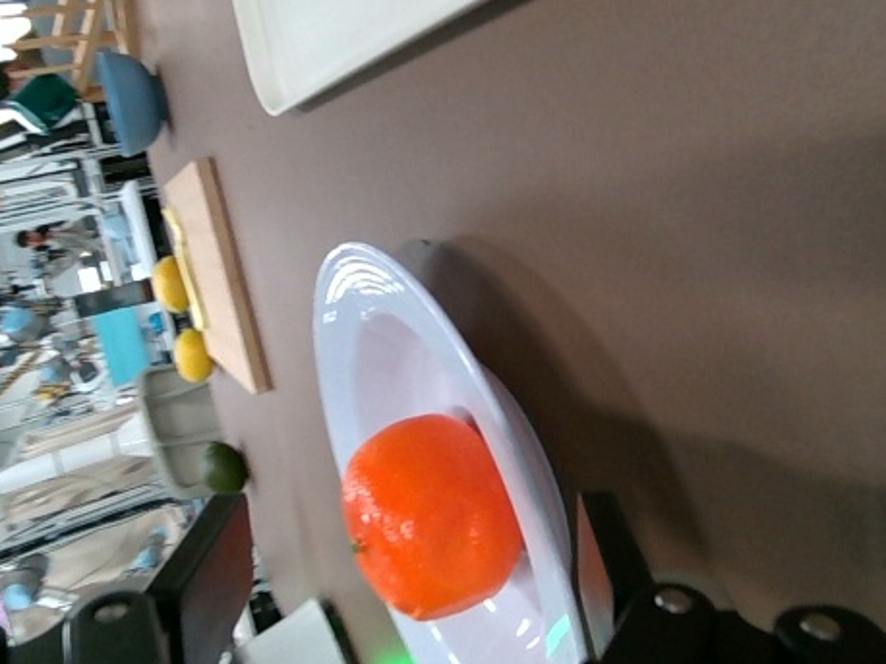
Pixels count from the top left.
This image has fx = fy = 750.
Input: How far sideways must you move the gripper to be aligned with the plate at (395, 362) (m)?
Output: Left: 0.018 m.
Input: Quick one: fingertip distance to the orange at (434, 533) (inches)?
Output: 4.1 in.
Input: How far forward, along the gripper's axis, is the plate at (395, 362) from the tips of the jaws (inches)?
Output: 6.7 in.
